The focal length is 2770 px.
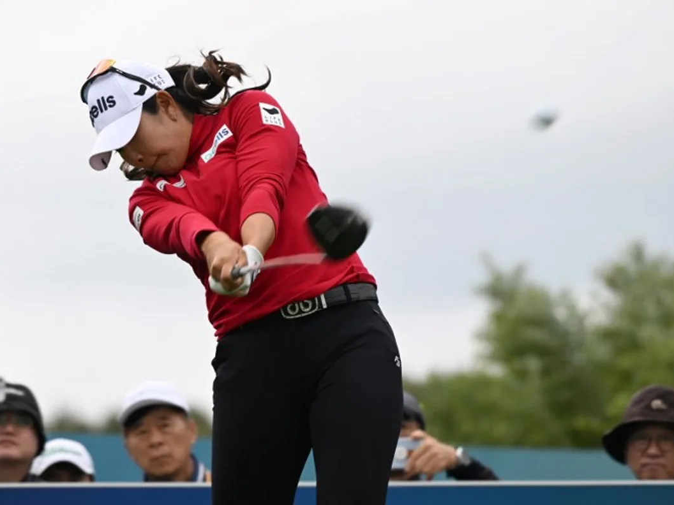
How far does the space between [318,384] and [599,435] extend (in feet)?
196

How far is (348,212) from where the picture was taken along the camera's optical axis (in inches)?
294

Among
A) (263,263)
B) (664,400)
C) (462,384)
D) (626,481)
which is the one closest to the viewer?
(263,263)

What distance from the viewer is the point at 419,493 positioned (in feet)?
37.4

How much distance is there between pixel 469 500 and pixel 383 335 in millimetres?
3449

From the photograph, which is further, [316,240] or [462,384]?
[462,384]

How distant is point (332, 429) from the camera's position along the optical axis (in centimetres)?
770

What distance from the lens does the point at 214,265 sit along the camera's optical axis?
7407mm

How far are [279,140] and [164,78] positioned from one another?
507mm

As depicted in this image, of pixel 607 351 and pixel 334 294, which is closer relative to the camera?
pixel 334 294

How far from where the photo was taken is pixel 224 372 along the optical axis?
8118 millimetres

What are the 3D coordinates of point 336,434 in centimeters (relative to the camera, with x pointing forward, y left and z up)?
(768, 0, -50)

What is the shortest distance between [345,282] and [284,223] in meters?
0.25

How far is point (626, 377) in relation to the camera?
7554cm

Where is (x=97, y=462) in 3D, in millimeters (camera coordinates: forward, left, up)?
(18865, 1630, -1430)

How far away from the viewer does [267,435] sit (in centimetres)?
791

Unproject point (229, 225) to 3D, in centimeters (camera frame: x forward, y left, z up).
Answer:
(826, 32, 8)

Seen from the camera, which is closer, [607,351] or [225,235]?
[225,235]

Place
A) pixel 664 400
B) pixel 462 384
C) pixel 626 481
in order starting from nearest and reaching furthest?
pixel 626 481 < pixel 664 400 < pixel 462 384

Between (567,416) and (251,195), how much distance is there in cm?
6544

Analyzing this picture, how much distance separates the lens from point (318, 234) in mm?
7551

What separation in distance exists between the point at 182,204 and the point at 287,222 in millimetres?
336

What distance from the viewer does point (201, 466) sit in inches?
589
